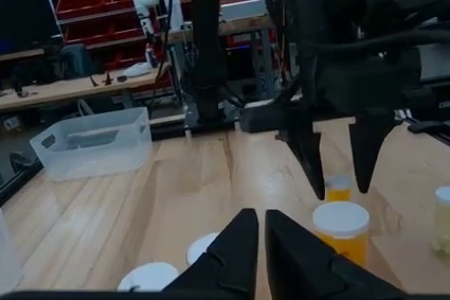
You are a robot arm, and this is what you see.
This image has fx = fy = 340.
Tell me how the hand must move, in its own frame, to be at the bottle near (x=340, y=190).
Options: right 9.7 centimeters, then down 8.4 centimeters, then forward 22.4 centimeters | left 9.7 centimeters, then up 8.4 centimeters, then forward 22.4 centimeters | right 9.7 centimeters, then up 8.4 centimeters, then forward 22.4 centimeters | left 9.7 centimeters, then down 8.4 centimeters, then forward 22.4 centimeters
right 9.7 centimeters, then down 8.4 centimeters, then forward 22.4 centimeters
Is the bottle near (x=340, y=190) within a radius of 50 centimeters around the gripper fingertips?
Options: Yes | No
Yes
